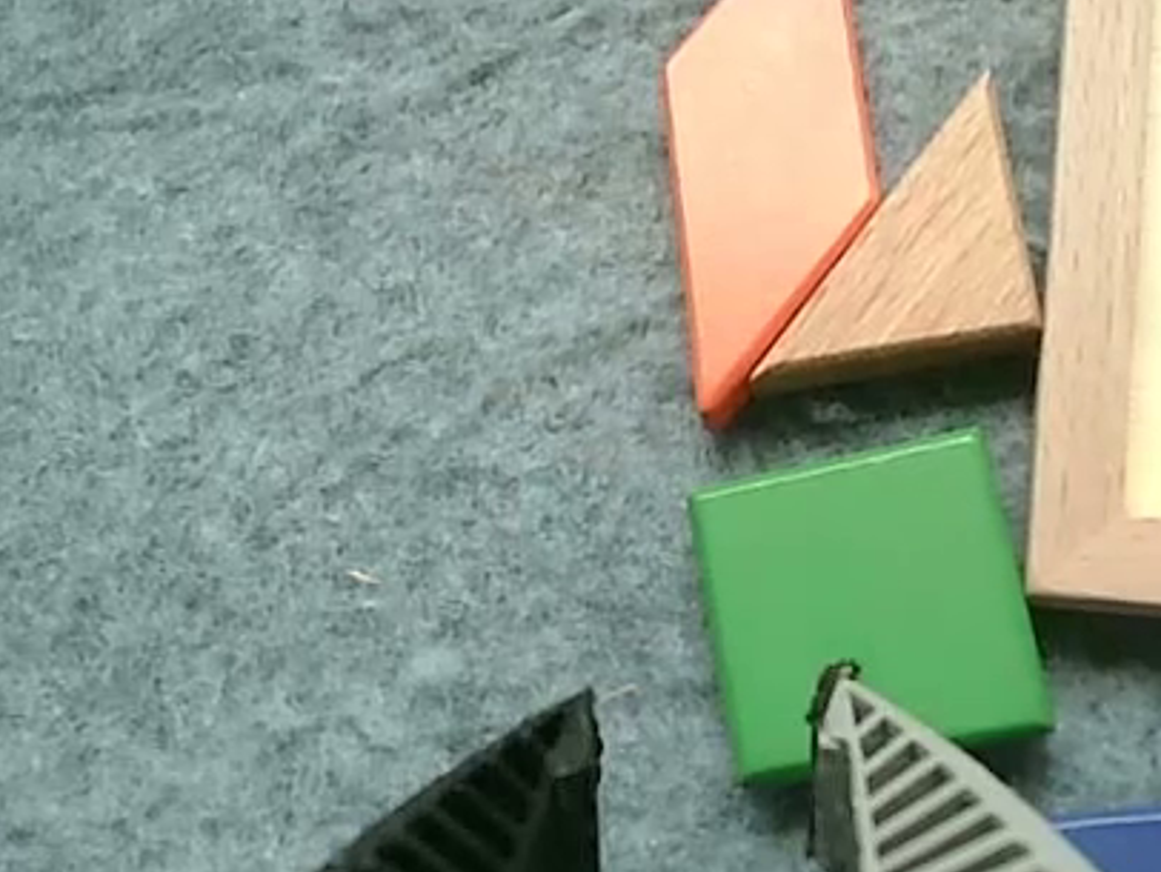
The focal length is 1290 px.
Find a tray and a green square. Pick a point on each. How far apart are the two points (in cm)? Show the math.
Tray: pixel (1108, 233), depth ≈ 14.9 cm
Green square: pixel (865, 604), depth ≈ 14.5 cm
Difference across the image ≈ 5.1 cm
Depth difference = 14.9 − 14.5 = 0.4 cm
Distance = √(difference across the image² + depth difference²) = √(5.1² + 0.4²) = 5.1 cm
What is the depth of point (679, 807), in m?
0.154
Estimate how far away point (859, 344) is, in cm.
15.2
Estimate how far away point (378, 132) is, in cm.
18.7
